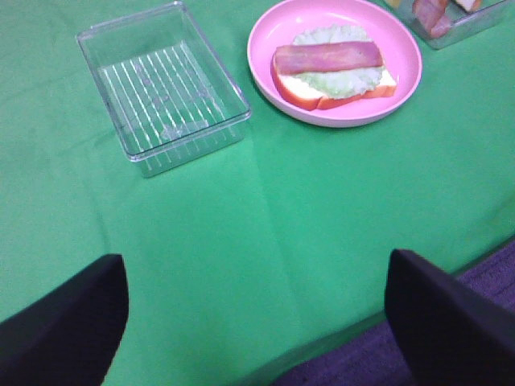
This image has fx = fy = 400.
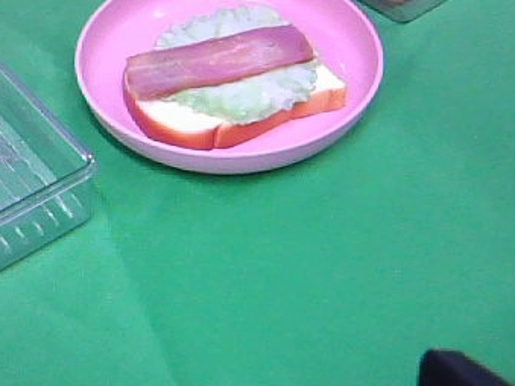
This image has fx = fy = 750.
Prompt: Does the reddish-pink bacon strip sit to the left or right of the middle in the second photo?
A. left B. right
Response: A

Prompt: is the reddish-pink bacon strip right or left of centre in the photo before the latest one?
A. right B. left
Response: A

